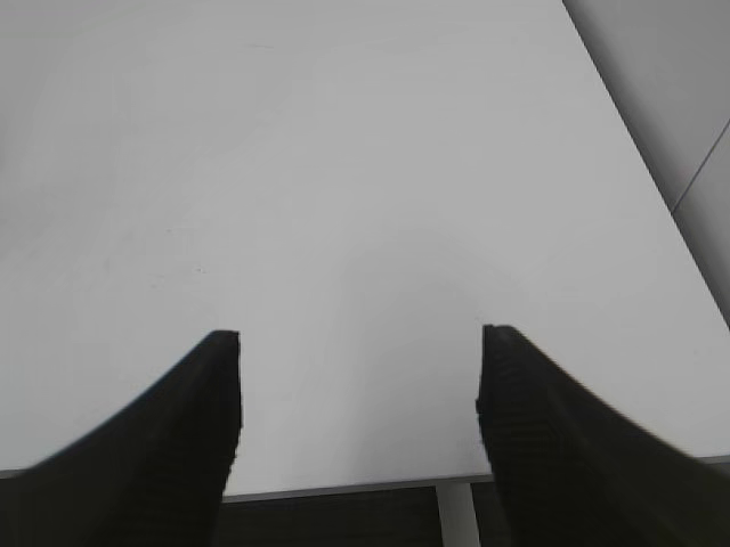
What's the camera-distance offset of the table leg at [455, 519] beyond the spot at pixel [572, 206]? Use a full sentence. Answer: The camera's distance to the table leg at [455, 519] is greater than its distance to the spot at pixel [572, 206] by 19.0 inches.
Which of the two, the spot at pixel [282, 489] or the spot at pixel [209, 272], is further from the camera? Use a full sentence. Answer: Between the spot at pixel [282, 489] and the spot at pixel [209, 272], the one lying at greater depth is the spot at pixel [209, 272].
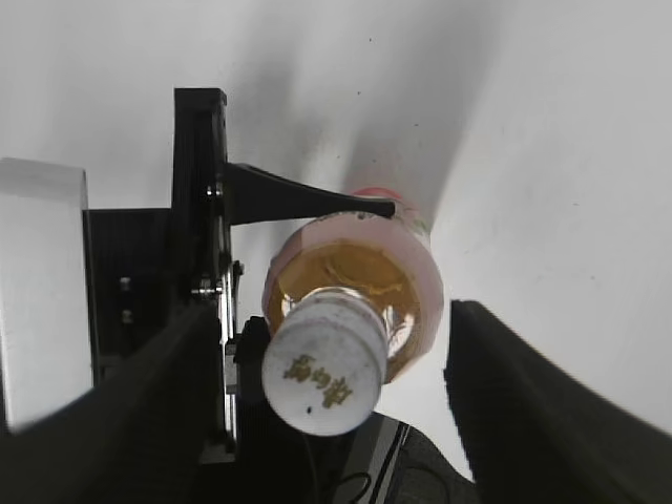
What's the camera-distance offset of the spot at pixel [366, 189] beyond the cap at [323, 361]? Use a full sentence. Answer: The camera's distance to the spot at pixel [366, 189] is greater than its distance to the cap at [323, 361] by 8.4 inches.
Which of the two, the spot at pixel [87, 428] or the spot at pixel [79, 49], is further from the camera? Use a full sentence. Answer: Between the spot at pixel [87, 428] and the spot at pixel [79, 49], the one lying at greater depth is the spot at pixel [79, 49].
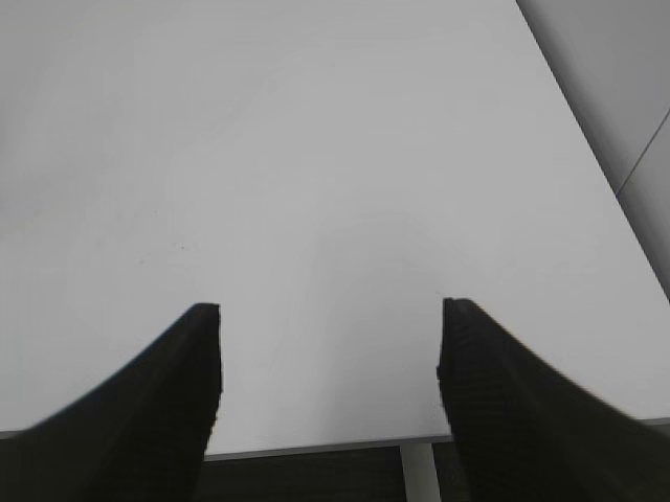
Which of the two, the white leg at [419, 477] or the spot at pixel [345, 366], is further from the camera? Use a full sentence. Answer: Between the white leg at [419, 477] and the spot at pixel [345, 366], the one lying at greater depth is the white leg at [419, 477].
